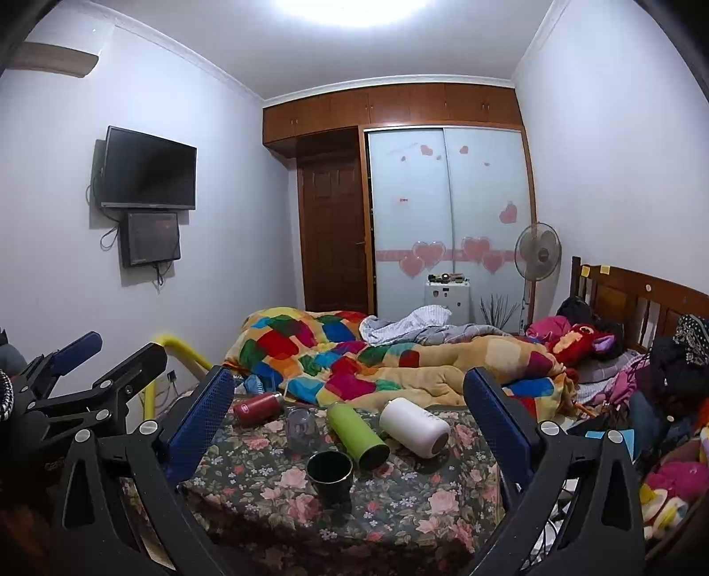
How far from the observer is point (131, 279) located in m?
1.141

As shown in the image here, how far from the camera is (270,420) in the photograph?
0.608 meters

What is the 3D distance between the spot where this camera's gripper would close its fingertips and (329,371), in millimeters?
968

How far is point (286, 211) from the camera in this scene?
119.70 inches

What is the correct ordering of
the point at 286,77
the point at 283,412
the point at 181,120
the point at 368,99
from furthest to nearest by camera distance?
the point at 368,99, the point at 286,77, the point at 181,120, the point at 283,412

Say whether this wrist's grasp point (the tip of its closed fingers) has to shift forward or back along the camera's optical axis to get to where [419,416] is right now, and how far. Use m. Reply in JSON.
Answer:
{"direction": "forward", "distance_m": 0.336}

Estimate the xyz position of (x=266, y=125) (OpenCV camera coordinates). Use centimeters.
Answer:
(-81.5, -173.7, 237.1)

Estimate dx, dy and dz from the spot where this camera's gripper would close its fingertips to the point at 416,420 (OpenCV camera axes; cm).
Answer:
(13.1, 20.1, 33.0)

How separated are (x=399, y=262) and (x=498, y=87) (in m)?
2.040

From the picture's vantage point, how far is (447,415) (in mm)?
578

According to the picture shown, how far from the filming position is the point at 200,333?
5.570 feet

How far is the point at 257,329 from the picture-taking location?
3.826 feet

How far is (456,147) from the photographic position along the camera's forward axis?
6.630 ft

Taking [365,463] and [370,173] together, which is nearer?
[365,463]

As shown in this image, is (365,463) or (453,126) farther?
(453,126)

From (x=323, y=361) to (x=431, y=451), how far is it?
737mm

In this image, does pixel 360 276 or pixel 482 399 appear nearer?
pixel 482 399

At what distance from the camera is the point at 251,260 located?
2.373 metres

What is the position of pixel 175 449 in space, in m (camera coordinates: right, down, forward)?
(-0.059, 0.055, 0.070)

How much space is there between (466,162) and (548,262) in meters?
1.105

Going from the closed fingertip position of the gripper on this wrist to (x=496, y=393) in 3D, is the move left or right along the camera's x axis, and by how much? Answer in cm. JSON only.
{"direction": "right", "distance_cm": 6.1}

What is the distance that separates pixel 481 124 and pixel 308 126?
1.621m

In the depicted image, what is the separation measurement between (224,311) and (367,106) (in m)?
2.195

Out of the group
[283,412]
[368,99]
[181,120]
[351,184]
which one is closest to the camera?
[283,412]

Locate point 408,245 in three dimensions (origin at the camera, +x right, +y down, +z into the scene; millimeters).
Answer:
(550, -413, 2330)

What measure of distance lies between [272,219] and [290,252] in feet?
1.774

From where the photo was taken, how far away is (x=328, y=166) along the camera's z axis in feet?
9.697
